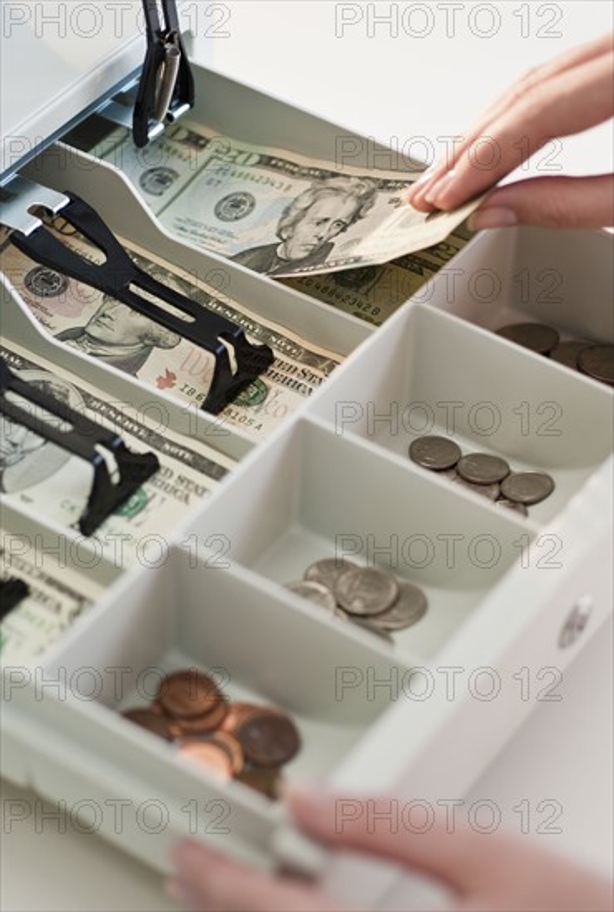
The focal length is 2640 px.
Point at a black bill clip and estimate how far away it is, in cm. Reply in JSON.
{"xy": [140, 279], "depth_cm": 84.8}
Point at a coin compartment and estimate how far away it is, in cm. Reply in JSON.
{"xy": [224, 650], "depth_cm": 75.6}
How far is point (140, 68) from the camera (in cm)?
89.7
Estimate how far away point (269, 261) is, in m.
0.881
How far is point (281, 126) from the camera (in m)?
0.920
